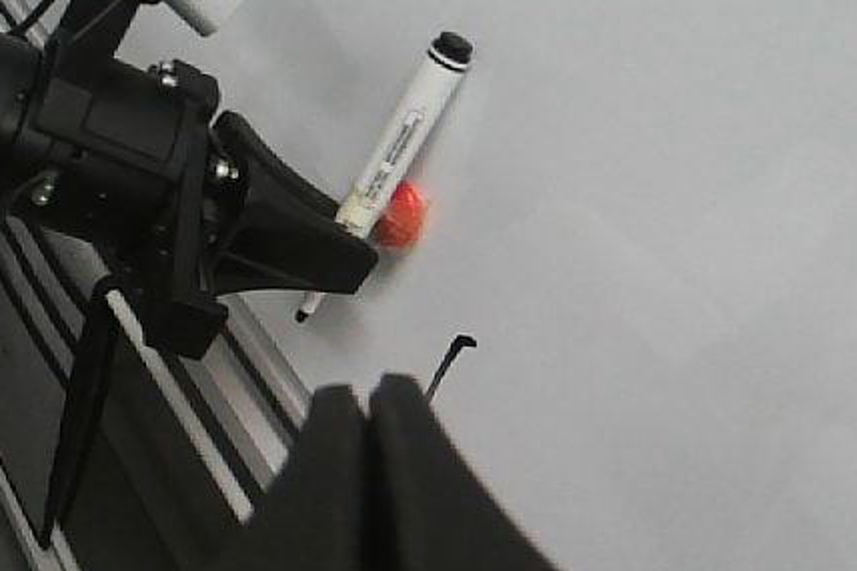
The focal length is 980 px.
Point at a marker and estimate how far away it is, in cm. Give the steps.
Position in the image: (447, 63)
Edge pixels: (349, 231), (460, 37)
Size in the image = √((460 - 349)² + (231 - 37)²) = 224 px
True size ≈ 8.7 cm
Distance = focal length · true size / size in the image = 980 · 8.7 / 224 = 38.1 cm
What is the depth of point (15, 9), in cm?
67.0
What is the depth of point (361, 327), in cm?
42.8
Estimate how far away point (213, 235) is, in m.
0.344
